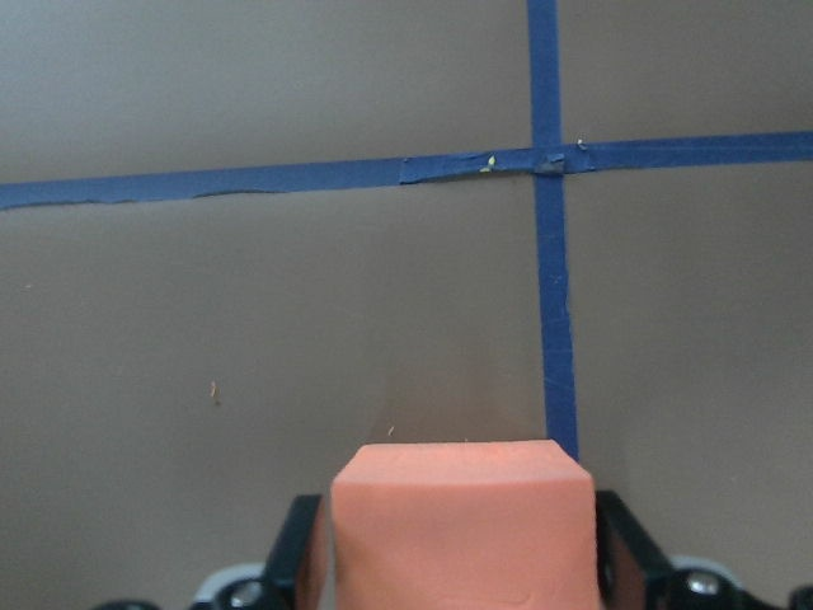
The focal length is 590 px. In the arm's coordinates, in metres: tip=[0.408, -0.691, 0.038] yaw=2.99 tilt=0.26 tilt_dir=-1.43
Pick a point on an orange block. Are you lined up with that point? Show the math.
Orange block: pixel (447, 526)
Spot straight below the gripper: (454, 521)
Offset right in the picture: about -0.002 m
Offset up in the picture: about 0.004 m
Picture right, in the arm's axes = (cos(yaw), sin(yaw)) = (cos(2.99), sin(2.99)) = (-0.989, 0.151)
Picture up, in the arm's axes = (-sin(yaw), cos(yaw)) = (-0.151, -0.989)
Move = offset right * picture right + offset up * picture up = -0.002 * (-0.989, 0.151) + 0.004 * (-0.151, -0.989) = (0.001, -0.004) m
Goal = tip + move = (0.408, -0.691) + (0.001, -0.004) = (0.409, -0.695) m
Length of the move = sqrt(0.001^2 + (-0.004)^2) = 0.004 m
Lined up (within 0.02 m)? 0.004 < 0.02, so yes
